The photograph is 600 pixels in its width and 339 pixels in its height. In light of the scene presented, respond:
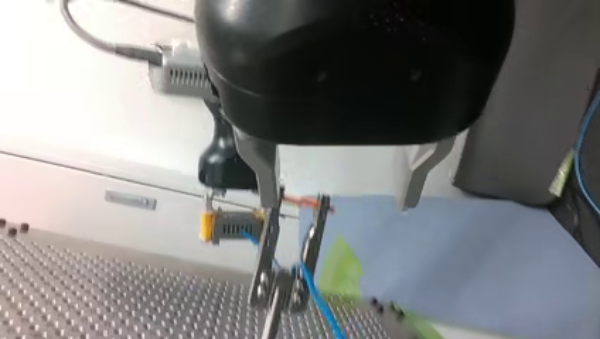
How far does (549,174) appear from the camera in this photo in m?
1.118

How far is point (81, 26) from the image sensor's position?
1177 mm

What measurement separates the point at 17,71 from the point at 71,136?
0.714 ft

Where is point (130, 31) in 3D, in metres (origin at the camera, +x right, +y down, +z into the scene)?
(-0.482, -0.420, 1.196)

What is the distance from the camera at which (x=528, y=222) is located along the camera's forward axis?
3.543 ft

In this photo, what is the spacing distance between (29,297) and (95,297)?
0.058 metres

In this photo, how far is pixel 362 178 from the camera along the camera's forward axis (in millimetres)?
1290

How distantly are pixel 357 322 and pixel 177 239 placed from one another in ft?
2.130

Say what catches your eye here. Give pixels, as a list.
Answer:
- blue cable (321,305)

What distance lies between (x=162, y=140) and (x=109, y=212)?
273 mm

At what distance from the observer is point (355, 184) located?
1.287 meters

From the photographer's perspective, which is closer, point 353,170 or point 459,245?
point 459,245

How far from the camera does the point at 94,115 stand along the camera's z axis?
47.30 inches

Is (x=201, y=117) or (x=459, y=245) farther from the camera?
(x=201, y=117)

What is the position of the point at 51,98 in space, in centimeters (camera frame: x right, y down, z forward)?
(-69.3, -23.3, 118.1)

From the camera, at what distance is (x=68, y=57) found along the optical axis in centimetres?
117.7

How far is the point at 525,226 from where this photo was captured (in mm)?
1064
